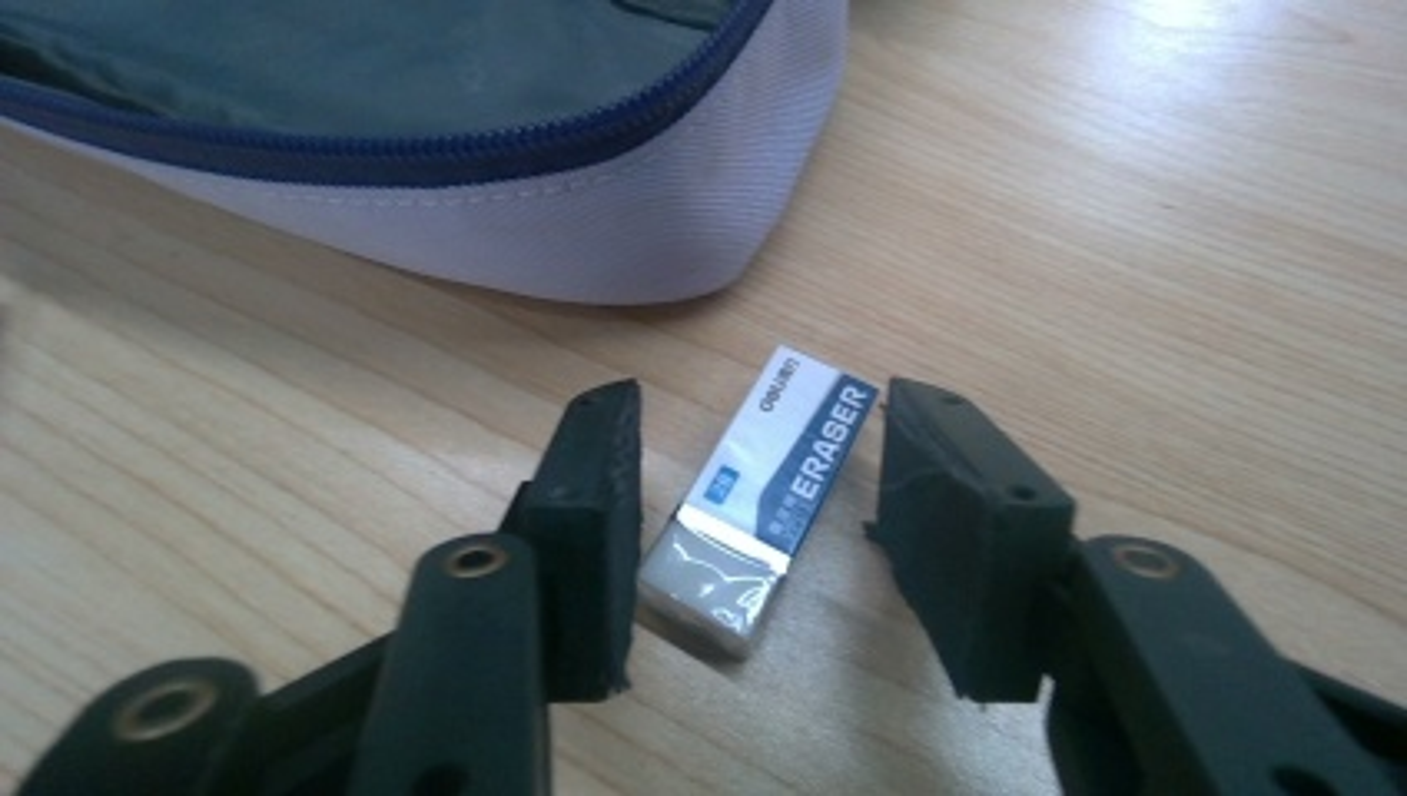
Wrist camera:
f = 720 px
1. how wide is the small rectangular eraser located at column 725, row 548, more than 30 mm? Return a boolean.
false
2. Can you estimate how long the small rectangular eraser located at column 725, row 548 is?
Roughly 43 mm.
